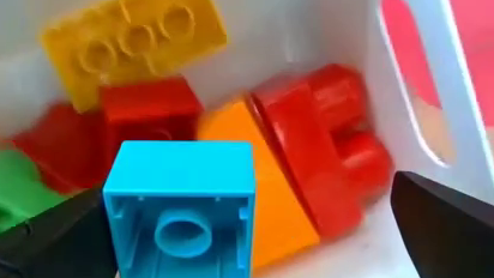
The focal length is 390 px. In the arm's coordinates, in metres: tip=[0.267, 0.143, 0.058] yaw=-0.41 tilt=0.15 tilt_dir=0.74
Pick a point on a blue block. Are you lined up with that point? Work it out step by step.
Blue block: pixel (181, 215)
Spot straight below the gripper: (251, 150)
Offset right in the image ~ -0.022 m
Offset up in the image ~ 0.003 m
Image right, in the arm's axes = (cos(yaw), sin(yaw)) = (cos(-0.41), sin(-0.41)) = (0.917, -0.399)
Image up, in the arm's axes = (-sin(yaw), cos(yaw)) = (0.399, 0.917)
Move = offset right * image right + offset up * image up = -0.022 * (0.917, -0.399) + 0.003 * (0.399, 0.917) = (-0.019, 0.012) m
Goal = tip + move = (0.267, 0.143) + (-0.019, 0.012) = (0.248, 0.155) m
Distance to move = sqrt((-0.019)**2 + 0.012**2) = 0.022 m
Lined up (within 0.02 m)? 0.022 >= 0.02, so no
